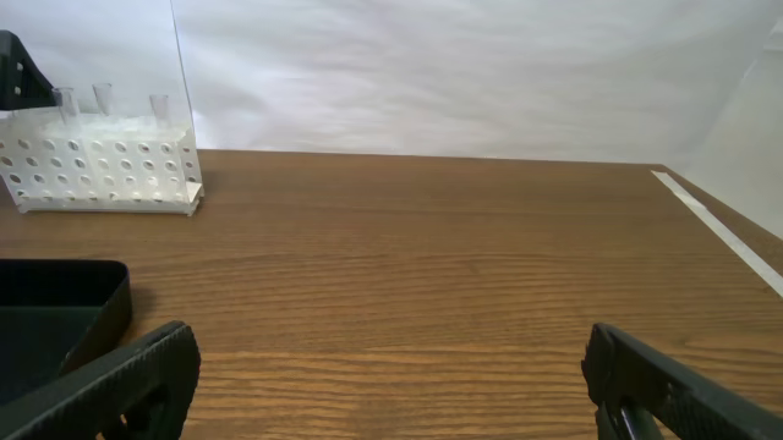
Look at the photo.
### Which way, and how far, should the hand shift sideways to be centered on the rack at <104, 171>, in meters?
Estimate: 0.316 m to the left.

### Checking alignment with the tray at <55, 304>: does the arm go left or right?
Left.

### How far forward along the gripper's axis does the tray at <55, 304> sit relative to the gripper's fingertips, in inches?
Around 5.5 in forward.

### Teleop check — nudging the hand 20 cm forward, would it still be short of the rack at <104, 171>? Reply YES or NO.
YES

